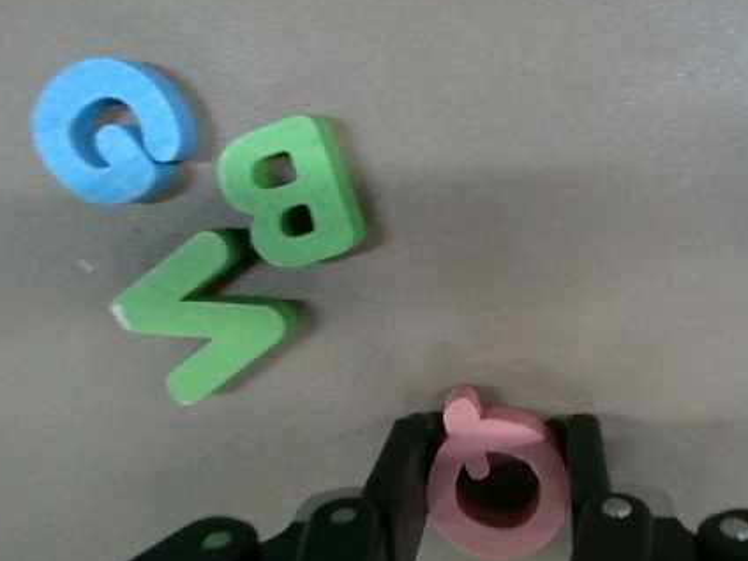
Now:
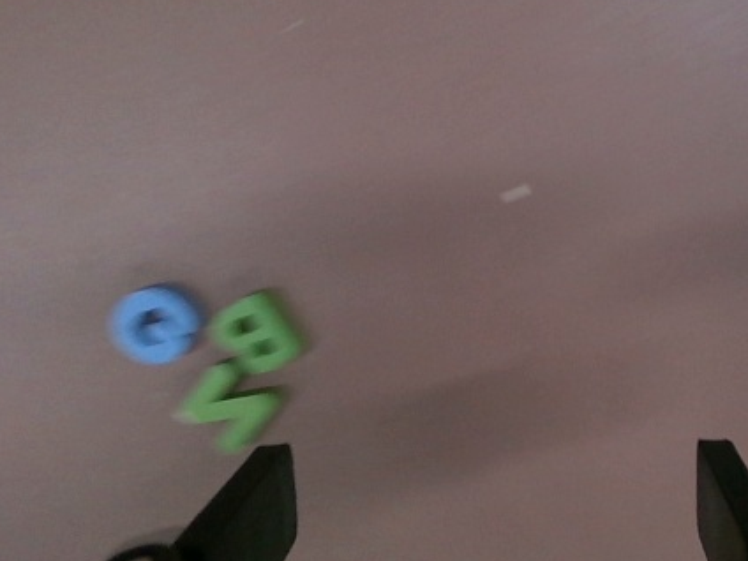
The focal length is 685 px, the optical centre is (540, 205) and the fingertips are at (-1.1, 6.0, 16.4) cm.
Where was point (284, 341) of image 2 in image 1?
[337, 217]
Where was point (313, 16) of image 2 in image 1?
out of view
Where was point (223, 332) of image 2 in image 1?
[232, 173]
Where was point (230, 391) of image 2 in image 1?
[216, 287]
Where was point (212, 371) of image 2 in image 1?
[194, 242]
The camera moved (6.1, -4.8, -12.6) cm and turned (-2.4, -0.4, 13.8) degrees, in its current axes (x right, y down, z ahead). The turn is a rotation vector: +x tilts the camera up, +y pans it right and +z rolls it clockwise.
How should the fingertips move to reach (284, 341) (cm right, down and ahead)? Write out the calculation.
Match in image 1: (337, 217)
Lens distortion: small
Corrected for the turn = (337, 217) rotated by (2.4, 0.4, -13.8) degrees = (348, 236)
Shift in y = 236 − 341 = -105 px
Pixels from centre = 236 − 205 = 31 px
Depth = (focal length × move down − pixels from centre × move ahead) ÷ shift = (685 × (-4.8) − 31 × (-12.6)) ÷ (-105) = (-3288 − (-390.6)) ÷ (-105) = -2897.4 ÷ (-105) = 27.6 cm
Right of the camera = (x − centre x) × depth ÷ focal length = (284 − 540) × 27.6 ÷ 685 = -10.3 cm
Down from the camera = (y − centre y) × depth ÷ focal length = (341 − 205) × 27.6 ÷ 685 = 5.5 cm
From the fingertips = (right, down, depth) − fingertips = (-10.3, 5.5, 27.6) − (-1.1, 6.0, 16.4) = (-9.2, -0.5, 11.2) cm
Between the fingers? no
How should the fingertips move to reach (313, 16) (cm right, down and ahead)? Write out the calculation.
Match in image 1: out of view, so can't triangulate
Depth ≈ 26.3 cm
Right of the camera = (x − centre x) × depth ÷ focal length = (313 − 540) × 26.3 ÷ 685 = -8.7 cm
Down from the camera = (y − centre y) × depth ÷ focal length = (16 − 205) × 26.3 ÷ 685 = -7.3 cm
From the fingertips = (right, down, depth) − fingertips = (-8.7, -7.3, 26.3) − (-1.1, 6.0, 16.4) = (-7.6, -13.3, 9.9) cm
Between the fingers? no
